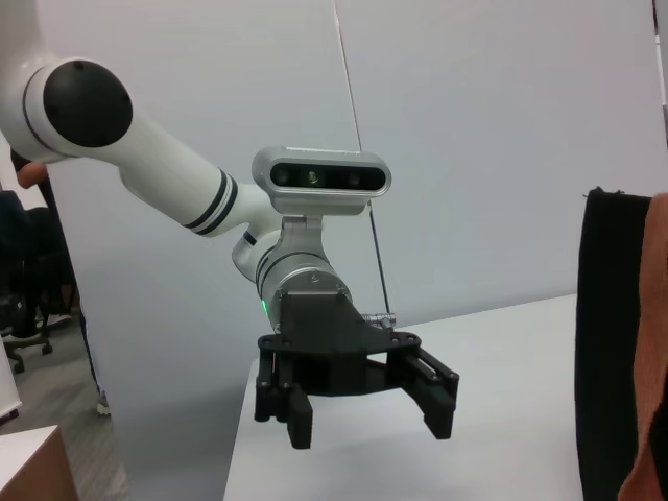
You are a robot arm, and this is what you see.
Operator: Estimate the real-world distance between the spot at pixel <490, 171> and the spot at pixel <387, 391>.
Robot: 360 mm.
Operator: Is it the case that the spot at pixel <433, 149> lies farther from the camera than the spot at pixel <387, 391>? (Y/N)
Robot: Y.
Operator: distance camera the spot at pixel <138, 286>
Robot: 826 mm.
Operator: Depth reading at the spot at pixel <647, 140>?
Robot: 849 mm.
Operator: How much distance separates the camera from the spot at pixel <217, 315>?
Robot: 840 mm.
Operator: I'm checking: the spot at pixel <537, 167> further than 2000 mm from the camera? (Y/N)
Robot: N.
